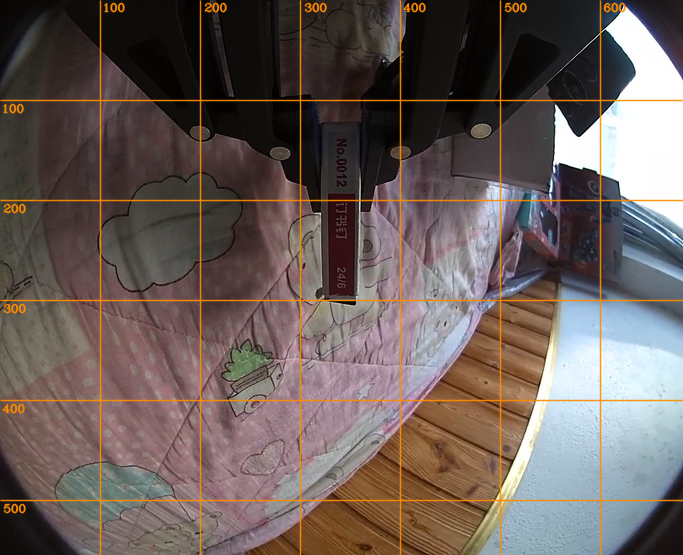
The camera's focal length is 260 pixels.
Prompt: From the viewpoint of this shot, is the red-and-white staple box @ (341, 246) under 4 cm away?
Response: no

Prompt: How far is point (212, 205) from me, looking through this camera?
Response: Roughly 10.5 cm from the viewpoint.

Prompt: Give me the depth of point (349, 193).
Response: Its depth is about 9.4 cm.

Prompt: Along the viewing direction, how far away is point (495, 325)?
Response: Somewhere near 56.1 cm.

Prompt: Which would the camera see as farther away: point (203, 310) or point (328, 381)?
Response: point (328, 381)

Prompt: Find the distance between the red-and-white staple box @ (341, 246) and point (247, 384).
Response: 10.9 cm or so.

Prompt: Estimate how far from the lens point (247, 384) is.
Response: It's roughly 14.5 cm from the lens.

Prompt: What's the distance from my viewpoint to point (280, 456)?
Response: Approximately 18.9 cm.

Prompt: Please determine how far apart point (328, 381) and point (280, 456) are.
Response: Roughly 8.6 cm in a straight line.

